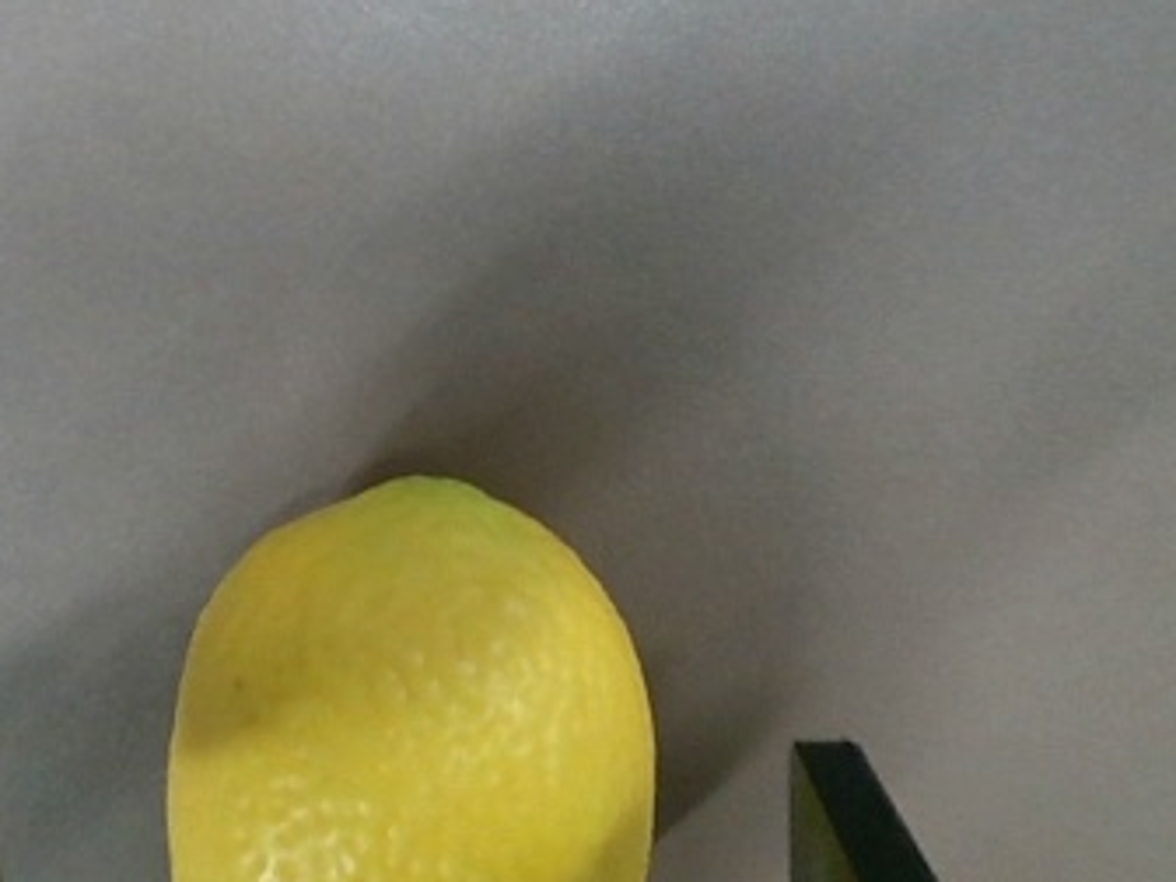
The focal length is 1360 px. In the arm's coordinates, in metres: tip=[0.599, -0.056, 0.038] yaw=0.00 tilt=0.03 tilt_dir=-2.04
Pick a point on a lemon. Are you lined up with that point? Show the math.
Lemon: pixel (407, 792)
Where the gripper would land: (394, 764)
Error right in the image ≈ 0.002 m
Error up in the image ≈ 0.002 m
Image right, in the arm's axes = (cos(yaw), sin(yaw)) = (cos(0.00), sin(0.00)) = (1.000, 0.000)
Image up, in the arm's axes = (-sin(yaw), cos(yaw)) = (0.000, 1.000)
Move = error right × image right + error up × image up = 0.002 × (1.000, 0.000) + 0.002 × (0.000, 1.000) = (0.002, 0.002) m
Goal = tip + move = (0.599, -0.056) + (0.002, 0.002) = (0.601, -0.054) m
Length of the move = √(0.002² + 0.002²) = 0.003 m
Lined up (within 0.02 m)? 0.003 < 0.02, so yes
